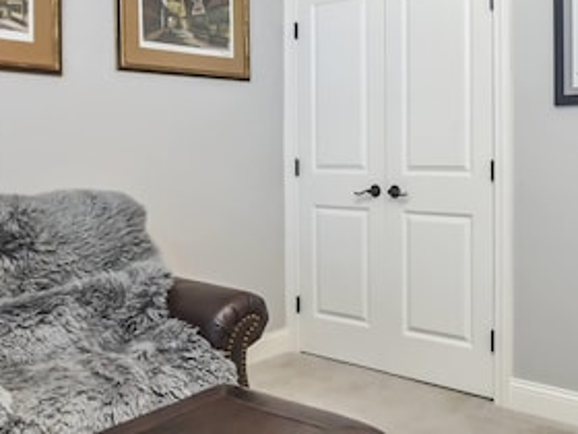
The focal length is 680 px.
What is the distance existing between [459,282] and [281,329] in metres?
1.18

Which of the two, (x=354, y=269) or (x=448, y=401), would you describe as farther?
(x=354, y=269)

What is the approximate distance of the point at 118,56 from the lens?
122 inches

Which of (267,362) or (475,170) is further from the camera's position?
(267,362)

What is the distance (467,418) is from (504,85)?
1412 mm

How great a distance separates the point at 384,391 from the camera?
3.12m

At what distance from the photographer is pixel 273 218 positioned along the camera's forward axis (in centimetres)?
373

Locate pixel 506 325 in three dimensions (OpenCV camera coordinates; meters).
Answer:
(0.94, 0.47, 2.79)

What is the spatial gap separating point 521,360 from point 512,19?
4.75 feet

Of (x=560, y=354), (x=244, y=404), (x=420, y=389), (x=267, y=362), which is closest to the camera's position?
(x=244, y=404)

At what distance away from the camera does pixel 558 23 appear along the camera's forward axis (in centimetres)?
256

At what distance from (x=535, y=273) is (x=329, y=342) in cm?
132

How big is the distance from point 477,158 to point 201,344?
1.46 metres

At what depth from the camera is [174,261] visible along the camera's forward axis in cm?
332

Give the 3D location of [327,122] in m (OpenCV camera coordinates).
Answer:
(0.21, -0.49, 3.58)

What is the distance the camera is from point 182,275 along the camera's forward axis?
11.0 feet

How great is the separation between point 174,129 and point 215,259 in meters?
0.66

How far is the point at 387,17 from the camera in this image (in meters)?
3.23

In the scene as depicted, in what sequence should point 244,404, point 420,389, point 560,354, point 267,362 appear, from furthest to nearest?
point 267,362 → point 420,389 → point 560,354 → point 244,404

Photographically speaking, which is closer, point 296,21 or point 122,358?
point 122,358

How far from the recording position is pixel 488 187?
2.86m

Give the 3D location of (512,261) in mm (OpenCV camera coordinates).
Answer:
(956, 190, 2768)

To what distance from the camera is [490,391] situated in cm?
289
